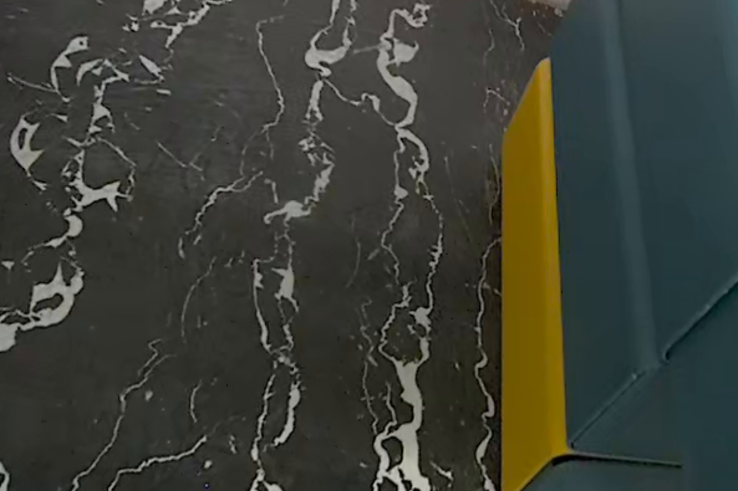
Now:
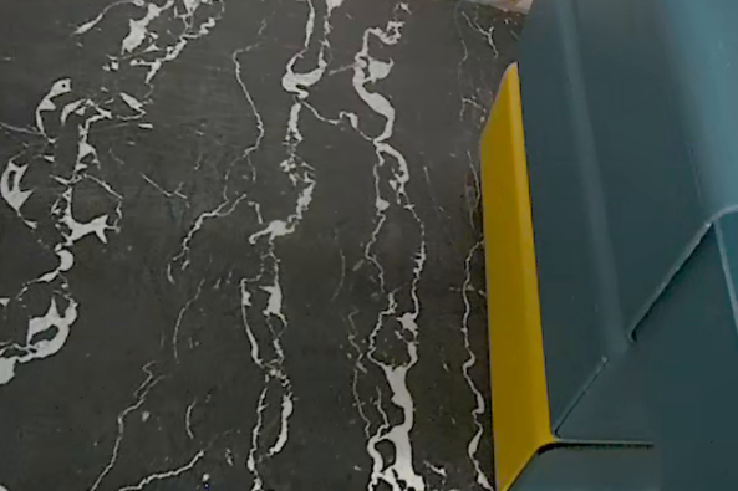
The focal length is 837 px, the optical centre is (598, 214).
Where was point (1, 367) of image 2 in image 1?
[2, 333]
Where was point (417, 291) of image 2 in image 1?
[432, 285]
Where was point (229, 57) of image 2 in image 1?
[252, 27]
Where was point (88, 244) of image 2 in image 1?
[98, 211]
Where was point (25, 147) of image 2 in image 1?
[38, 104]
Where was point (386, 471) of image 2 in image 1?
[392, 471]
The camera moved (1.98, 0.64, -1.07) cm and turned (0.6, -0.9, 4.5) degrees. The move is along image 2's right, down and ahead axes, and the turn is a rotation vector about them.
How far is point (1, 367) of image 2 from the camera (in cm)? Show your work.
Same point in image 1: (2, 333)
Lens distortion: small, but non-square pixels can throw off triangulation
Depth by eye ≈ 34.4 cm
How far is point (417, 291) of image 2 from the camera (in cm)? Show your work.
Same point in image 1: (432, 285)
Lens distortion: small
With the camera's turn undone = (432, 285) rotated by (-0.6, 0.9, -4.5) degrees = (452, 306)
Shift in x = 452 - 417 = 35 px
Pixels from centre = 452 - 598 = -146 px
Depth = (focal length * move right - pixels from centre * move ahead) / shift = (837 * 1.98 - (-146) * (-1.07)) / 35 = (1657.26 - 156.22) / 35 = 1501.04 / 35 = 42.9 cm
